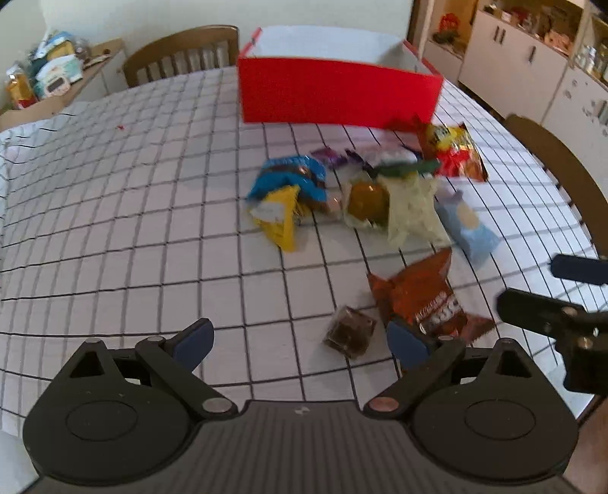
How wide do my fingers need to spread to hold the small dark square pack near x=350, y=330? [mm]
Something like 32 millimetres.
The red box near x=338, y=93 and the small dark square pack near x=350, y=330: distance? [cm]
Around 29.7 centimetres, point to point.
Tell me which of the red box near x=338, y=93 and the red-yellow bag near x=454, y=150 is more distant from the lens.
That would be the red box.
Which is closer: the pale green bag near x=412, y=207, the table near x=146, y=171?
The pale green bag is closer.
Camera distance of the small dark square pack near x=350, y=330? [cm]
That's 19.5 centimetres.
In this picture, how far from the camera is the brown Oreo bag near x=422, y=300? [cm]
I'd estimate 18.7 centimetres.
